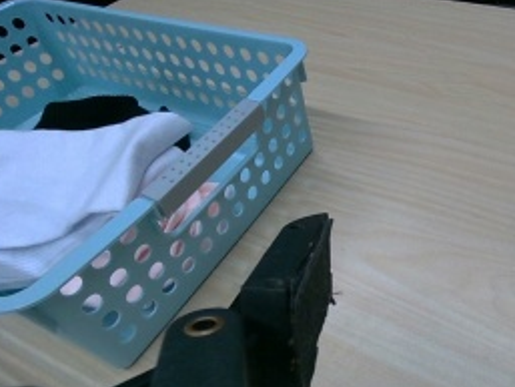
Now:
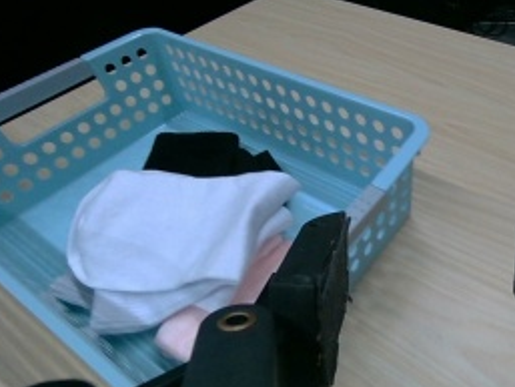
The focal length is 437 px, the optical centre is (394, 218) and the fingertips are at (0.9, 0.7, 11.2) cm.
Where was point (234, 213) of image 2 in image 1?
[119, 153]
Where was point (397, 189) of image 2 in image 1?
[287, 113]
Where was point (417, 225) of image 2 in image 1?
[321, 158]
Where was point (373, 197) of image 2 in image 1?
[248, 108]
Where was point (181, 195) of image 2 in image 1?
[65, 148]
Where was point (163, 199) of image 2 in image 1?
[45, 154]
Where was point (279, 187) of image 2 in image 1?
[166, 124]
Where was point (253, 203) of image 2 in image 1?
[136, 139]
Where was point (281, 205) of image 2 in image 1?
[172, 145]
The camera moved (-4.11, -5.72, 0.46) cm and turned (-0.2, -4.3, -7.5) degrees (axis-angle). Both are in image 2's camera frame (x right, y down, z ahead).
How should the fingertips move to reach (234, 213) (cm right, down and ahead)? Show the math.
Same point in image 1: (119, 153)
Lens distortion: small
Without the rotation = (119, 153) rotated by (0.2, 4.3, 7.5) degrees = (173, 122)
Shift in y = 122 - 213 = -91 px
Pixels from centre = 122 - 218 = -96 px
Depth = (focal length * move down - pixels from centre * move ahead) / shift = (437 * (-5.72) - (-96) * 0.46) / (-91) = (-2499.64 - (-44.16)) / (-91) = -2455.48 / (-91) = 27.0 cm
Right of the camera = (x - centre x) * depth / focal length = (234 - 394) * 27.0 / 437 = -9.9 cm
Down from the camera = (y - centre y) * depth / focal length = (213 - 218) * 27.0 / 437 = -0.3 cm
From the fingertips = (right, down, depth) - fingertips = (-9.9, -0.3, 27.0) - (0.9, 0.7, 11.2) = (-10.8, -1.0, 15.8) cm
Between the fingers? no
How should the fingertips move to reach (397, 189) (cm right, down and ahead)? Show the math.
Same point in image 1: (287, 113)
Lens distortion: small
Without the rotation = (287, 113) rotated by (0.2, 4.3, 7.5) degrees = (335, 102)
Shift in y = 102 - 189 = -87 px
Pixels from centre = 102 - 218 = -116 px
Depth = (focal length * move down - pixels from centre * move ahead) / shift = (437 * (-5.72) - (-116) * 0.46) / (-87) = (-2499.64 - (-53.36)) / (-87) = -2446.28 / (-87) = 28.1 cm
Right of the camera = (x - centre x) * depth / focal length = (397 - 394) * 28.1 / 437 = 0.2 cm
Down from the camera = (y - centre y) * depth / focal length = (189 - 218) * 28.1 / 437 = -1.9 cm
From the fingertips = (right, down, depth) - fingertips = (0.2, -1.9, 28.1) - (0.9, 0.7, 11.2) = (-0.7, -2.6, 16.9) cm
Between the fingers? no
